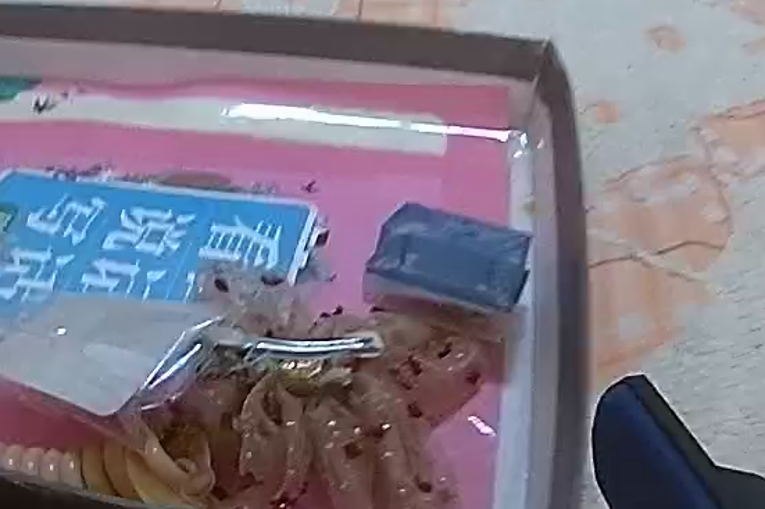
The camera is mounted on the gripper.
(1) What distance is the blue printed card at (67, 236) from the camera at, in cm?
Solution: 28 cm
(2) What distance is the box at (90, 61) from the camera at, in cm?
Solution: 37 cm
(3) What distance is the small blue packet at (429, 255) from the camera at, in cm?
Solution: 23 cm
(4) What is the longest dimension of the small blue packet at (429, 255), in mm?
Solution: 43 mm
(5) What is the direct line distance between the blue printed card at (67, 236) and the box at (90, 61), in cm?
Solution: 11 cm
